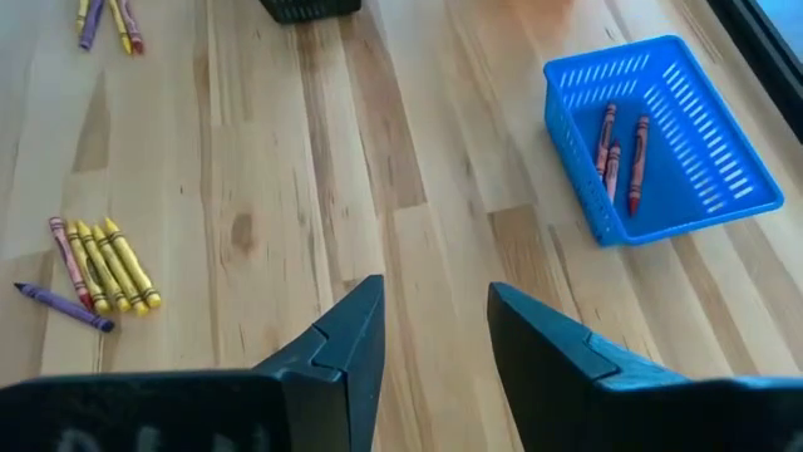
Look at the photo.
the blue basket seen at x=709, y=183 distance (gripper tips) (centimetres): 30.2
the purple crayon seen at x=40, y=294 distance (gripper tips) (centimetres): 36.2
the outermost yellow crayon seen at x=116, y=265 distance (gripper tips) (centimetres): 32.3
